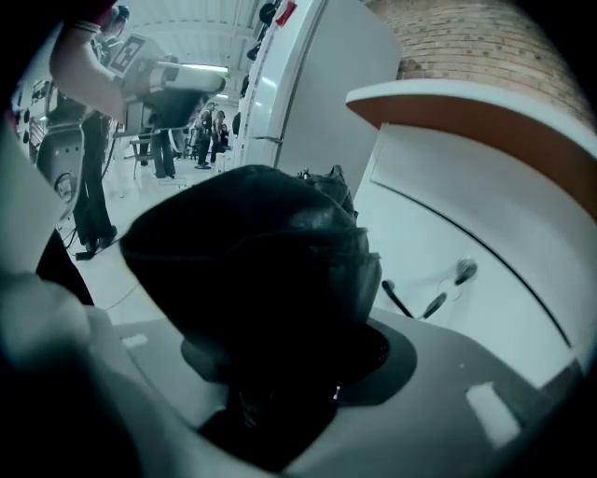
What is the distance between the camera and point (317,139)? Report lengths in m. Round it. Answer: roughly 0.47 m
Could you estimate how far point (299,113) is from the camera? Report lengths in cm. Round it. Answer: roughly 38 cm
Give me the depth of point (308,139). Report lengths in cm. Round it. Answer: roughly 45 cm
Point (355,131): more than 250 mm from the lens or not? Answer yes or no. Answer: yes
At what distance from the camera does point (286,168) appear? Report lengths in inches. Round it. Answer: roughly 19 in
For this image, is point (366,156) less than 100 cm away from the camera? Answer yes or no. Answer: yes
